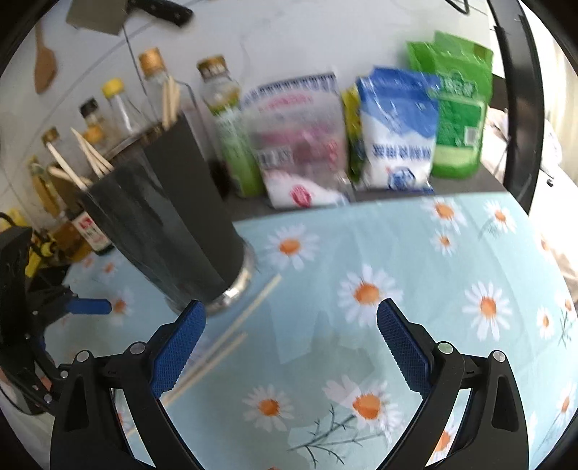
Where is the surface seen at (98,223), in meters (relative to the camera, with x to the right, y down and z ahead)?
(-0.134, -0.012, 0.113)

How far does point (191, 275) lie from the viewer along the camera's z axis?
0.169 metres

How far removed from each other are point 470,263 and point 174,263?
0.286 metres

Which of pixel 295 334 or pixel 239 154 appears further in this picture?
pixel 239 154

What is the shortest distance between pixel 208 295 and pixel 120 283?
187 mm

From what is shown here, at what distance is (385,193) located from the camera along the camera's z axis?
0.899 feet

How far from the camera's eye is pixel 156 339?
2.81 inches

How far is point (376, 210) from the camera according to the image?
0.841 ft

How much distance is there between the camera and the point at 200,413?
13.7 cm

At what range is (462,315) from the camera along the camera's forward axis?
15.0 centimetres

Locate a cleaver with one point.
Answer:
[122,14]

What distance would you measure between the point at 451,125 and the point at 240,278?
1.139 ft

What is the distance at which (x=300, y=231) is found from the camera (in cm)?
25.8

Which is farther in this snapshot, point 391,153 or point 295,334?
point 391,153

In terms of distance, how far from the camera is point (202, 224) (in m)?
0.160

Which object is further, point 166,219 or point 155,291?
point 155,291

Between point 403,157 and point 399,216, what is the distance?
76 mm

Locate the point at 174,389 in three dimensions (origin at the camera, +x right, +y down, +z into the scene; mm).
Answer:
(-107, 139, 153)
